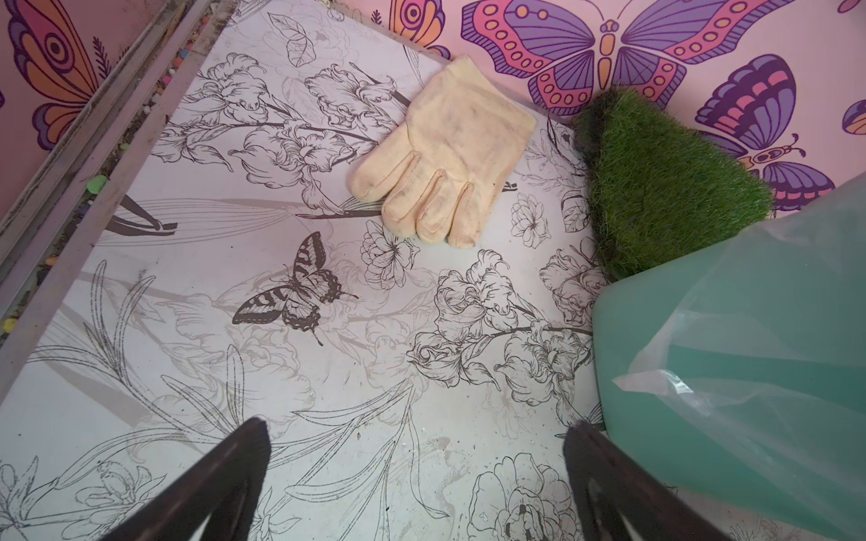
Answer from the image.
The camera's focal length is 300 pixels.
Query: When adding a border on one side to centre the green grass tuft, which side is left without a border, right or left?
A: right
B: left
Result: B
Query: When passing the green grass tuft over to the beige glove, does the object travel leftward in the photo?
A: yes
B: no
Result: A
